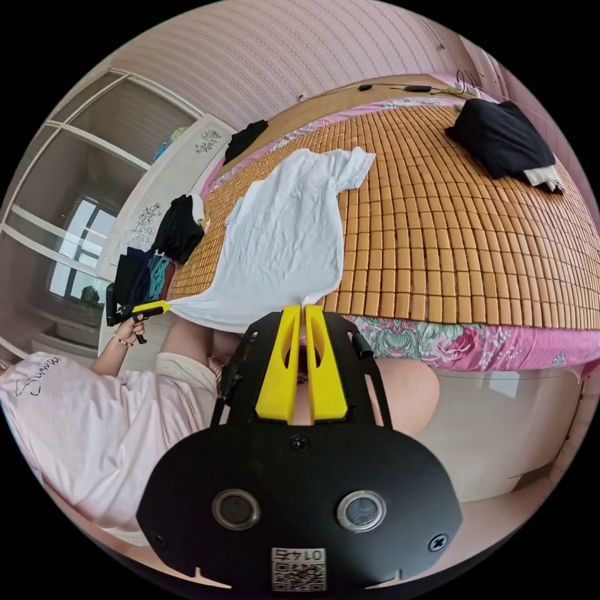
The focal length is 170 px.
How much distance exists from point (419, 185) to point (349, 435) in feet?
1.361

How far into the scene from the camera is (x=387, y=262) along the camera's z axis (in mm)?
264

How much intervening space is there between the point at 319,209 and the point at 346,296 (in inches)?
8.28

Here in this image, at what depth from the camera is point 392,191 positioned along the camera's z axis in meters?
0.286

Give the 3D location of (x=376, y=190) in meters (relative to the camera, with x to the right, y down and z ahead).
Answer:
(0.163, -0.244, 0.306)

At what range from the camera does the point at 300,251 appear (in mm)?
357

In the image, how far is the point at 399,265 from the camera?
25.1 cm

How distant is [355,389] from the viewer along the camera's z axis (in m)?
0.064

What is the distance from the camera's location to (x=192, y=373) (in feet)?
1.313

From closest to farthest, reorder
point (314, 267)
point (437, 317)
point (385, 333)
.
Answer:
1. point (437, 317)
2. point (385, 333)
3. point (314, 267)

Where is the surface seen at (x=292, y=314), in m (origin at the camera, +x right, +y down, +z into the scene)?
(-0.004, 0.006, 0.109)

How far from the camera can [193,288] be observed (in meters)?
0.644

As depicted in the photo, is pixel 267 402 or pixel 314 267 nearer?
pixel 267 402

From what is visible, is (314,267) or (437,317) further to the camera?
(314,267)

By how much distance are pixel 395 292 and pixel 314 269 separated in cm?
15.3

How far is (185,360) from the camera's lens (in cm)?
41.9

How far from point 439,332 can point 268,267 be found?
1.178ft

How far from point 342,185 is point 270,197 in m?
0.224

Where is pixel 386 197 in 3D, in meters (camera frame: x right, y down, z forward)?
(0.175, -0.218, 0.290)

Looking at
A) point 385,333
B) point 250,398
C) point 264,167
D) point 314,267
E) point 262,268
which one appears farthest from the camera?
point 264,167

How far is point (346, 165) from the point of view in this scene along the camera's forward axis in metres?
0.340

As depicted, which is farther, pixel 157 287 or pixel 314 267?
pixel 157 287

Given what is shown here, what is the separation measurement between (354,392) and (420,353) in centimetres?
22.8
